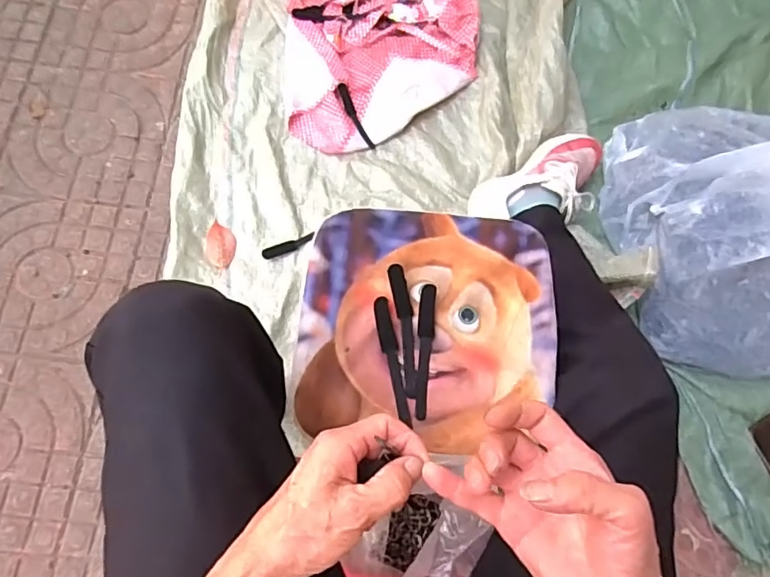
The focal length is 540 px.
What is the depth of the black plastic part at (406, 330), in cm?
53.0
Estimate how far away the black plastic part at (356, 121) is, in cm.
88.2
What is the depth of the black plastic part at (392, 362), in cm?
52.4
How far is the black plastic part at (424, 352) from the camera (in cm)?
53.0
